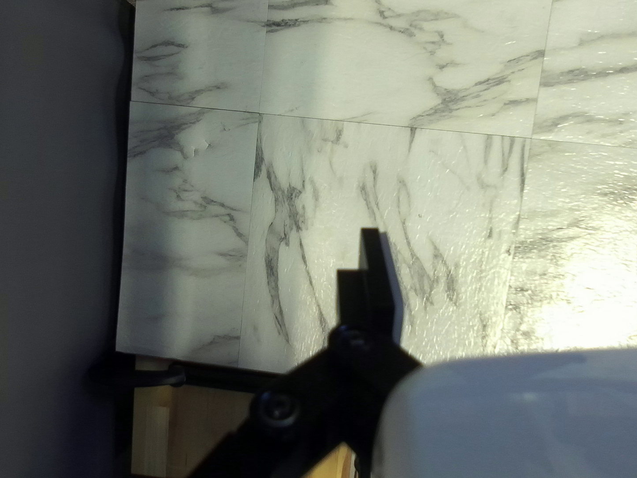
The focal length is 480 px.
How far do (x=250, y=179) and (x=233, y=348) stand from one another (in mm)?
209

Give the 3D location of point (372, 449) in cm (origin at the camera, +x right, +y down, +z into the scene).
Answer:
(1.2, 4.6, 10.2)

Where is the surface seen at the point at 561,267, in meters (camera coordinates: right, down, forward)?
(0.276, 0.033, 0.542)

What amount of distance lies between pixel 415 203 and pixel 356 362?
0.473 meters

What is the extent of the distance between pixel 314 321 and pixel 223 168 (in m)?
0.213

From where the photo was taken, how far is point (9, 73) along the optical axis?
0.415 metres

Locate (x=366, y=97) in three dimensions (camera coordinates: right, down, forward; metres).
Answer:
(0.054, -0.160, 0.546)

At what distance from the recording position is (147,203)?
1.909ft

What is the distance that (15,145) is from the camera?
430 millimetres

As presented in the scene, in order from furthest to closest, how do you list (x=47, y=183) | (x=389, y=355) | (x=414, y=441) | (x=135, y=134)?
(x=135, y=134), (x=47, y=183), (x=389, y=355), (x=414, y=441)

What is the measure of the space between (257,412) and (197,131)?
521 millimetres

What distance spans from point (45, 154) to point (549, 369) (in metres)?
0.504

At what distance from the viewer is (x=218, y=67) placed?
0.559m

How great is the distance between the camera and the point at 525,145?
21.01 inches

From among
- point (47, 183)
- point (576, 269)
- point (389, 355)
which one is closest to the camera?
point (389, 355)

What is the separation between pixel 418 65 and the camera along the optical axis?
537 mm

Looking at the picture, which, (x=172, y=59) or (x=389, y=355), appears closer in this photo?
(x=389, y=355)

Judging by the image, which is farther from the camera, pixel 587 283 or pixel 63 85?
pixel 587 283

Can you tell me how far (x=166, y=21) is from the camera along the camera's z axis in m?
0.560

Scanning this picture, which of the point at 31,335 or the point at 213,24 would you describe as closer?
the point at 31,335

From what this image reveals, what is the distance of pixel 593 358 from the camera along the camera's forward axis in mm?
76

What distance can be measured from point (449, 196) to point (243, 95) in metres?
0.265

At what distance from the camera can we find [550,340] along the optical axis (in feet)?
1.806
